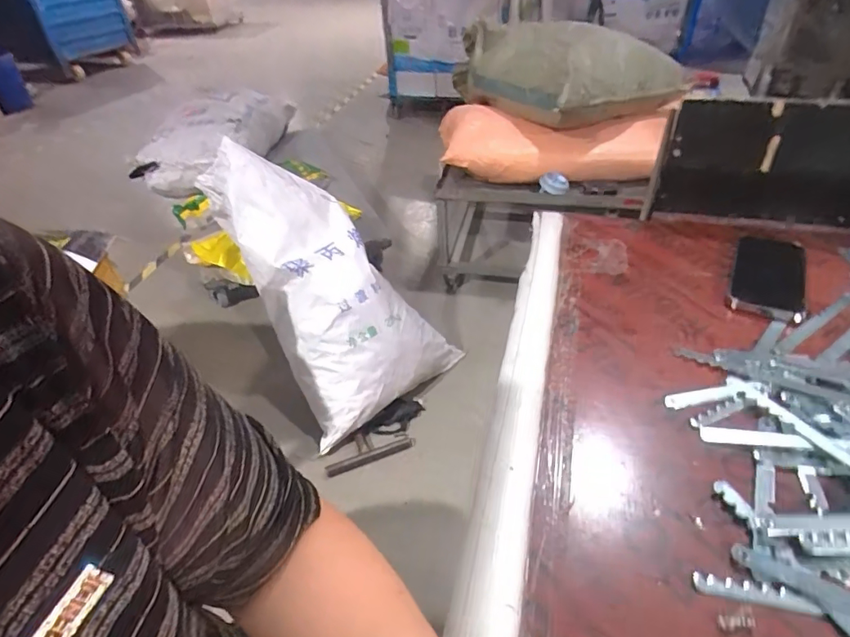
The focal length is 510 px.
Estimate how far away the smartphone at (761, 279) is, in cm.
56.9
